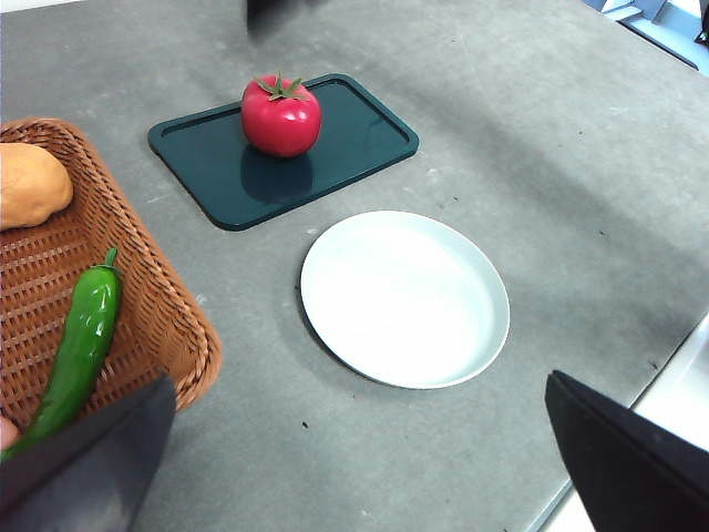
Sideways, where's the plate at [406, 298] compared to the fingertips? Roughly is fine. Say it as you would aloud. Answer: right by four centimetres
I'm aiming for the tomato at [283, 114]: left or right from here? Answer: left
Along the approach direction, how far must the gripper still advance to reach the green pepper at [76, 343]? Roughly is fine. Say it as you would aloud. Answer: nineteen centimetres
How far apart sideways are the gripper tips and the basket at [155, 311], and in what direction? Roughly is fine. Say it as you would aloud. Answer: left by fifteen centimetres
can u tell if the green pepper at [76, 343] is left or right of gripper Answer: left
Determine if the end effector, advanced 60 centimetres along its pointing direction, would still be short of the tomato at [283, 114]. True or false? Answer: false
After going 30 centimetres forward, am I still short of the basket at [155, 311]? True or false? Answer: false
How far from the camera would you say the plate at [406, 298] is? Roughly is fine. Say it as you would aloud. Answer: forty-five centimetres
